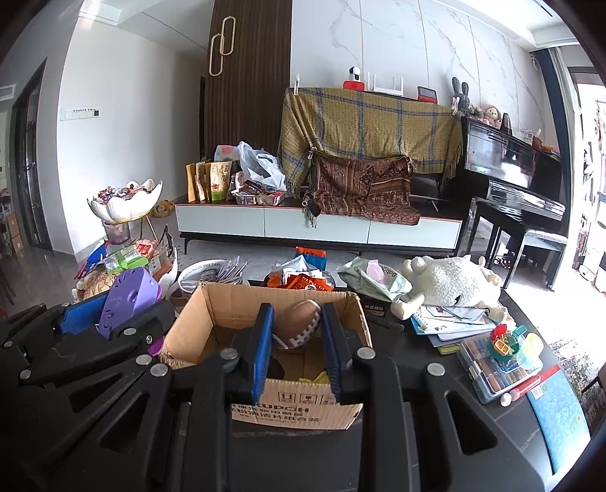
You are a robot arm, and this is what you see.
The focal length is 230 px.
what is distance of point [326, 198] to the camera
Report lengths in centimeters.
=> 148.0 cm.
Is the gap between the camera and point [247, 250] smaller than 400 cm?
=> Yes.
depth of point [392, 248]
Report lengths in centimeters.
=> 141.3 cm.
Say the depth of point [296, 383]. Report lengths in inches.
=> 7.5 in.
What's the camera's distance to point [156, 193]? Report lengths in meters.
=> 0.456 m.
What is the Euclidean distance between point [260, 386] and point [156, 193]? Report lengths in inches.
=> 20.6 in.
